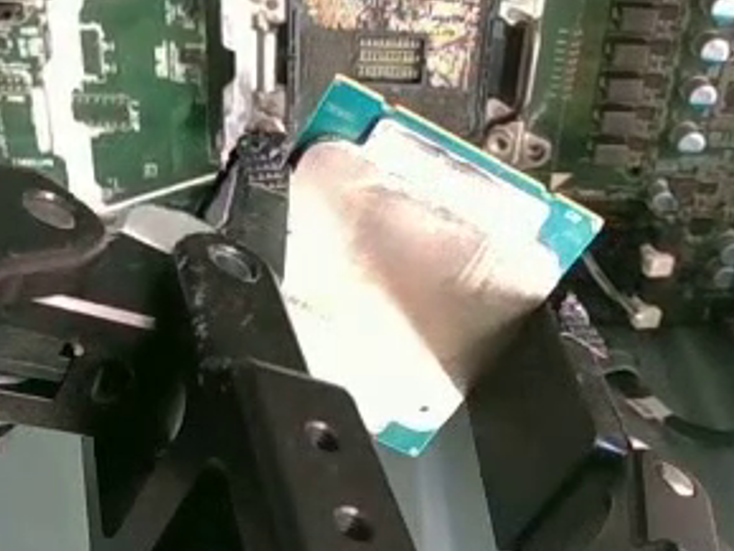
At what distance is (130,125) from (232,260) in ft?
0.678

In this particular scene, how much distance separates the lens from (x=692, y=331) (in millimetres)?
349

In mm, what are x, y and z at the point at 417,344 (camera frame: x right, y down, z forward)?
(8, 10, 152)

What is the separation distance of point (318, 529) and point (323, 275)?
0.073m

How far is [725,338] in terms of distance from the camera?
1.135 ft

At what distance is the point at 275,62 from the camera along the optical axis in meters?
0.293

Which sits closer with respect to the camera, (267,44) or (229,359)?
(229,359)

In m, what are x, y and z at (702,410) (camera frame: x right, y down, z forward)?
(0.104, 0.042, 0.316)

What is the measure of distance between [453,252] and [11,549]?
0.165m

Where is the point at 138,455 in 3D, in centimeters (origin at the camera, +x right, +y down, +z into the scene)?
(-2.4, 1.9, 10.6)

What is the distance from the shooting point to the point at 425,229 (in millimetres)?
143

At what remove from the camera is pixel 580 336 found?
0.147 meters

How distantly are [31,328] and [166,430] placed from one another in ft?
0.057

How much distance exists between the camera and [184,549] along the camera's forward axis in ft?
0.293

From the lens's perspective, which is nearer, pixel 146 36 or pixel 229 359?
pixel 229 359

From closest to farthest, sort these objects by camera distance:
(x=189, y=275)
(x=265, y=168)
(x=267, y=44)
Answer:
(x=189, y=275) → (x=265, y=168) → (x=267, y=44)

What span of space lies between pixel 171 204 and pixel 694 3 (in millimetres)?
167

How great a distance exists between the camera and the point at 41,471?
27.8 centimetres

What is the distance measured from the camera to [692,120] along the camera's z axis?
31.0cm

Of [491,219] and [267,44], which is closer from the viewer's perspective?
[491,219]

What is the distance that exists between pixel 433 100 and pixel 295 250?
16.7 cm

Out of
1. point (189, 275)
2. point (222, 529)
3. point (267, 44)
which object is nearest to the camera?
point (222, 529)

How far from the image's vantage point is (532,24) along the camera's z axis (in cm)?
28.8
